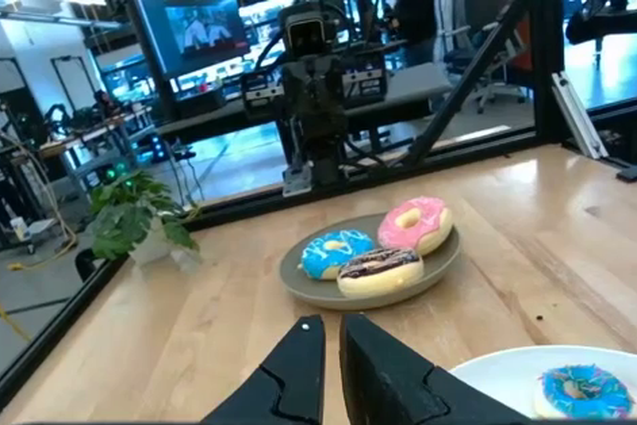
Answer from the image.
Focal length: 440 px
Input: In the wrist camera image, does the gripper need to move up or down to point straight at the blue iced sprinkled donut at (584, 394)? Reply in plain English.
Output: It's down.
